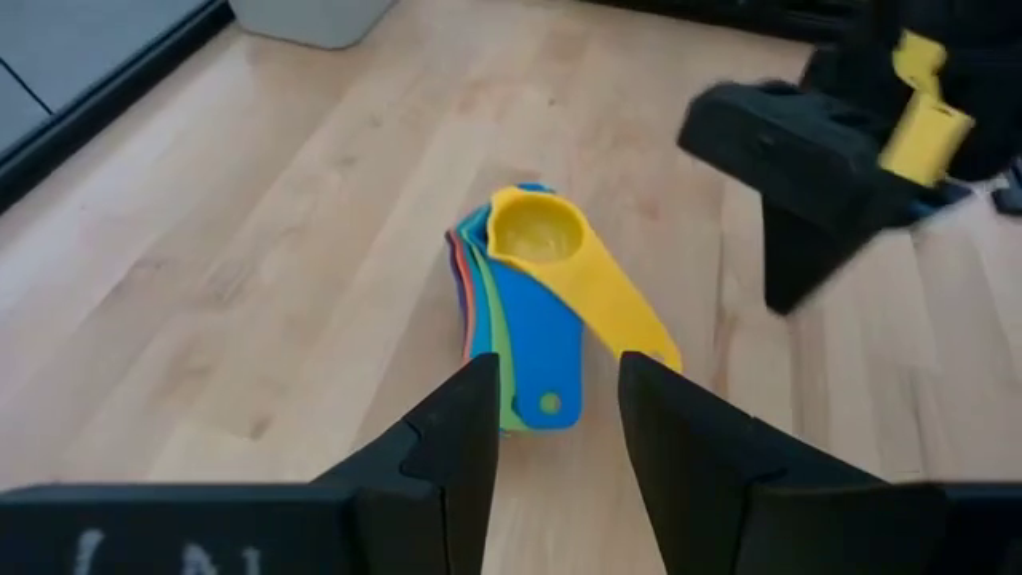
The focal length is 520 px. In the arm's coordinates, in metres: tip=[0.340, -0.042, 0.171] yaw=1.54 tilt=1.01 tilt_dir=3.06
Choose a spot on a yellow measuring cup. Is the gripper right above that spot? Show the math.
Yellow measuring cup: pixel (545, 240)
Spot straight below the gripper: (509, 555)
Offset right in the image ≈ 0.014 m
Offset up in the image ≈ 0.143 m
Image right, in the arm's axes = (cos(yaw), sin(yaw)) = (cos(1.54), sin(1.54)) = (0.031, 1.000)
Image up, in the arm's axes = (-sin(yaw), cos(yaw)) = (-1.000, 0.031)
Move = offset right × image right + offset up × image up = 0.014 × (0.031, 1.000) + 0.143 × (-1.000, 0.031) = (-0.143, 0.018) m
Target = tip + move = (0.340, -0.042) + (-0.143, 0.018) = (0.197, -0.024) m
Length of the move = √((-0.143)² + 0.018²) = 0.144 m
Lined up (within 0.02 m)? 0.144 ≥ 0.02, so no
